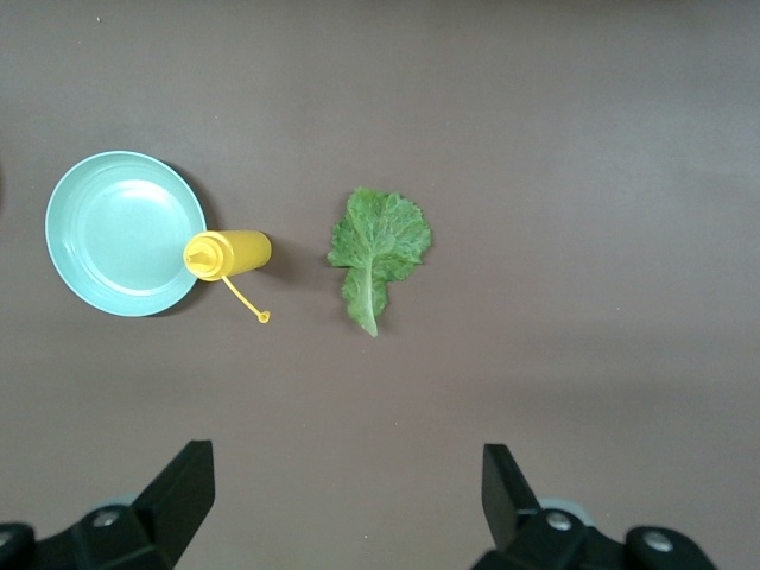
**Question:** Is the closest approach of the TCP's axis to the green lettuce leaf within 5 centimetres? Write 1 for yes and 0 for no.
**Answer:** 0

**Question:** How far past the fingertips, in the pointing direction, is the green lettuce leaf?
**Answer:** 39.3 centimetres

